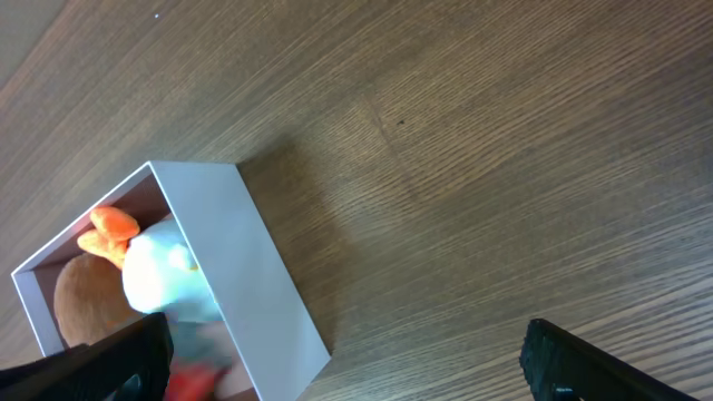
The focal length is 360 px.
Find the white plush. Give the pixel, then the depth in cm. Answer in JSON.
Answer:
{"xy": [162, 273], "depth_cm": 27.8}

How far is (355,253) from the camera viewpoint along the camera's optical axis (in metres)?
0.295

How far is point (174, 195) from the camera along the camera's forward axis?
0.809 feet

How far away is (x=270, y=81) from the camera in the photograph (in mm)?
313

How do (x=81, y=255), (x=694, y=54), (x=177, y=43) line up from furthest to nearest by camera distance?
(x=177, y=43), (x=81, y=255), (x=694, y=54)

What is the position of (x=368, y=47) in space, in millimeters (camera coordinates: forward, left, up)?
(281, -12, 118)

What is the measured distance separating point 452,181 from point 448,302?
0.091 meters

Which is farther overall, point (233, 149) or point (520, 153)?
point (233, 149)

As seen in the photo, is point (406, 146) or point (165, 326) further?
point (406, 146)

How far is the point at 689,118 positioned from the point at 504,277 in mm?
147

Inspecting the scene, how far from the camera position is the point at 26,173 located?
43.5 cm

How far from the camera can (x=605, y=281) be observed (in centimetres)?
23.6

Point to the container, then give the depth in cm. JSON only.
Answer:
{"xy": [262, 256], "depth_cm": 29.7}

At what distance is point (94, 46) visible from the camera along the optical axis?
38.3 centimetres

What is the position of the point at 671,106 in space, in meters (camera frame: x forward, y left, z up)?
(0.219, -0.194, 0.057)

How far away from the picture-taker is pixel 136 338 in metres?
0.079

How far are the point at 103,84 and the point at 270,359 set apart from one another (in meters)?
0.340

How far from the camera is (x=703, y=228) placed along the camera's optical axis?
0.217m

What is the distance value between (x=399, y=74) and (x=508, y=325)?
202 mm
